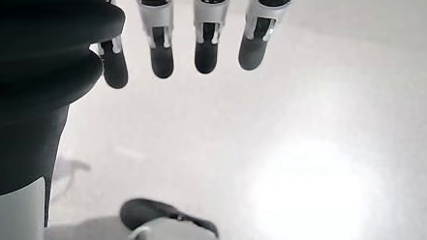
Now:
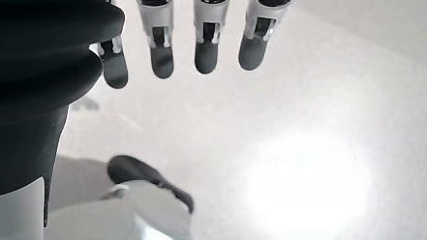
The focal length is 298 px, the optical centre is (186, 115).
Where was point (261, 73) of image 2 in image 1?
[246, 85]
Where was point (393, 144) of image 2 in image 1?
[386, 121]
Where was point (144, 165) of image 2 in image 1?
[157, 203]
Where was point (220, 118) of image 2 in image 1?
[219, 137]
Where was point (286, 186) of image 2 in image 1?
[300, 187]
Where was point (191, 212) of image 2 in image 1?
[218, 238]
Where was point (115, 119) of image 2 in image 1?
[117, 164]
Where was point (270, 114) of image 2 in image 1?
[265, 122]
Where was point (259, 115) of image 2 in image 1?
[255, 125]
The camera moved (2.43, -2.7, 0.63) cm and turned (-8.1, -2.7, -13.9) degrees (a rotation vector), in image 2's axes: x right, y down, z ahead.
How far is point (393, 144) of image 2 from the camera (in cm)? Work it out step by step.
Match in image 1: (386, 121)
Lens distortion: small
Corrected for the turn = (386, 121) rotated by (8.1, 2.7, 13.9) degrees = (404, 130)
Shift in y = 130 - 144 = -14 px
Pixels from centre = 130 - 115 = 15 px
Depth = (focal length * move down - pixels from centre * move ahead) / shift = (298 * (-2.7) - 15 * 0.63) / (-14) = (-804.6 - 9.45) / (-14) = -814.05 / (-14) = 58.1 cm
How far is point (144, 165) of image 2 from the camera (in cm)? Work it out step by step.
Match in image 1: (157, 203)
Lens distortion: small
Corrected for the turn = (157, 203) rotated by (8.1, 2.7, 13.9) degrees = (157, 151)
Shift in y = 151 - 165 = -14 px
Pixels from centre = 151 - 115 = 36 px
Depth = (focal length * move down - pixels from centre * move ahead) / shift = (298 * (-2.7) - 36 * 0.63) / (-14) = (-804.6 - 22.68) / (-14) = -827.28 / (-14) = 59.1 cm
